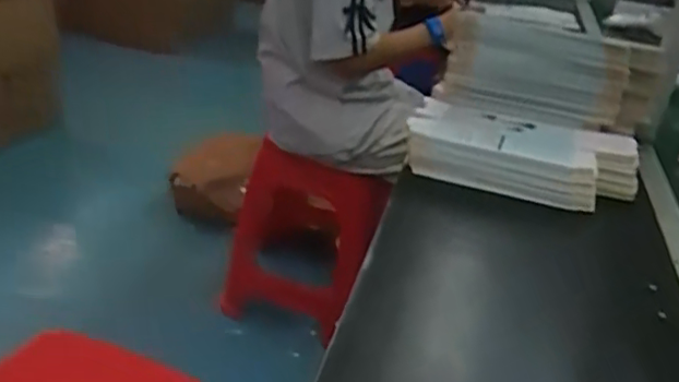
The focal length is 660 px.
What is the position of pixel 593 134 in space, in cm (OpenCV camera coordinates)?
(29.2, -6.5, 75.3)

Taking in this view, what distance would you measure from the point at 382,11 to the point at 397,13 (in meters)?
0.07

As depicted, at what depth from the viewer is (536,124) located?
30.42 inches

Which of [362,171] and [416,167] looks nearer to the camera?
[416,167]

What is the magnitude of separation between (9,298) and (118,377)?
2.783ft

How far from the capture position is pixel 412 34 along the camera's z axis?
3.572 feet

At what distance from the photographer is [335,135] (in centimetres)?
130.2

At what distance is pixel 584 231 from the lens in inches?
28.65

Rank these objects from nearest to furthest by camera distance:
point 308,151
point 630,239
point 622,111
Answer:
point 630,239 < point 622,111 < point 308,151

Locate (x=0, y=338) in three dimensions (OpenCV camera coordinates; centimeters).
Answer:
(-71.5, 31.2, 138.4)

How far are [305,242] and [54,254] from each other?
0.63m

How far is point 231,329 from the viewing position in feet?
4.92

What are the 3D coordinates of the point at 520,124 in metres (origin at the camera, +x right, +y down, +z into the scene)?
(0.213, -0.078, 0.772)

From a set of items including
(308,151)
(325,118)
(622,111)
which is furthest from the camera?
(308,151)

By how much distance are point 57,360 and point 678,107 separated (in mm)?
986

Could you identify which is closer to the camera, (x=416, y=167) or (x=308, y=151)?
(x=416, y=167)

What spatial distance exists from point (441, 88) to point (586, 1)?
3.195 feet

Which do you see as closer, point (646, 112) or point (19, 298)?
point (646, 112)

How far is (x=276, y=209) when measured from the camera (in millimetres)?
1506

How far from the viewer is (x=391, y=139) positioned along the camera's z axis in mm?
1208

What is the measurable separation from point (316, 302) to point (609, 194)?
807mm

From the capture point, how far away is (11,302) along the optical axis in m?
1.46

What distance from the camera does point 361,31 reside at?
1.09m
